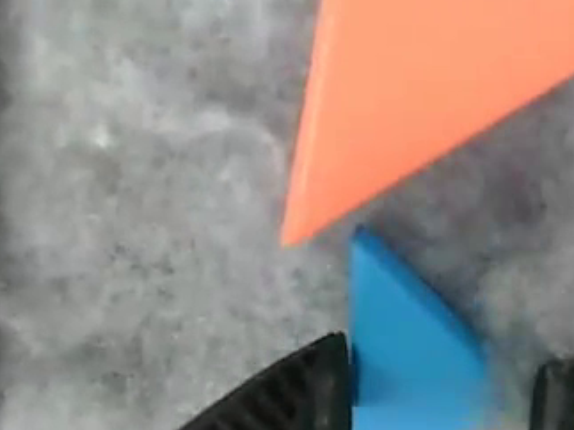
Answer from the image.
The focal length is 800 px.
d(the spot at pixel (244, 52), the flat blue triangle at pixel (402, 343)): 4.6 cm.
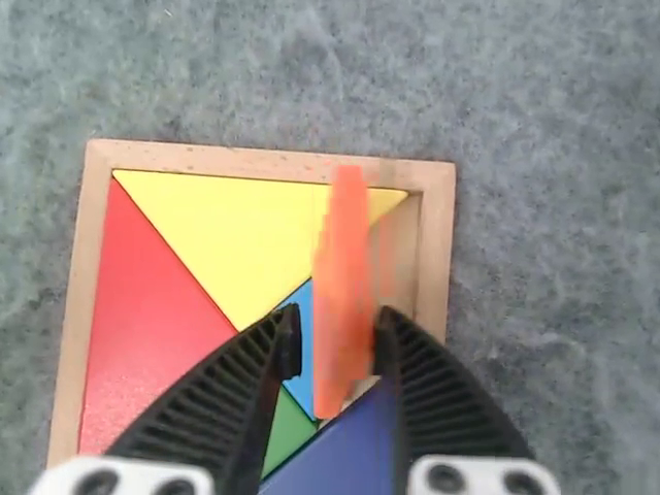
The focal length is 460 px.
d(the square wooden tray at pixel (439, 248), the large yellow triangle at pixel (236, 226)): 6.5 cm.
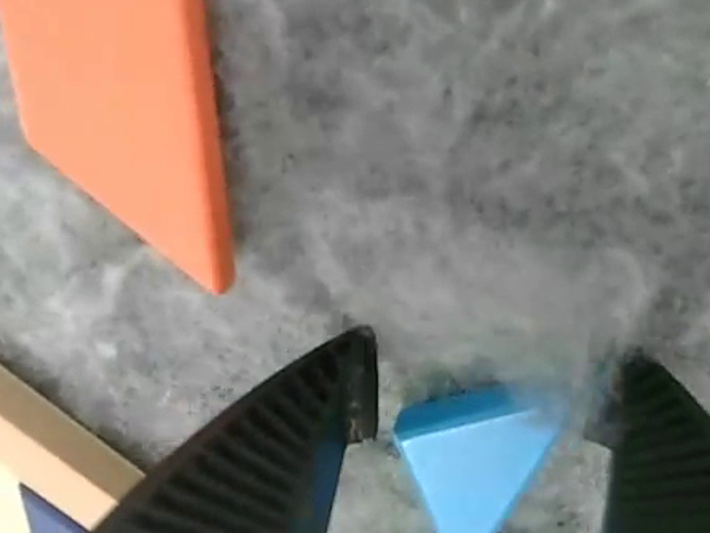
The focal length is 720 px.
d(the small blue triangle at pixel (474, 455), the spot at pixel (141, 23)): 8.2 cm.
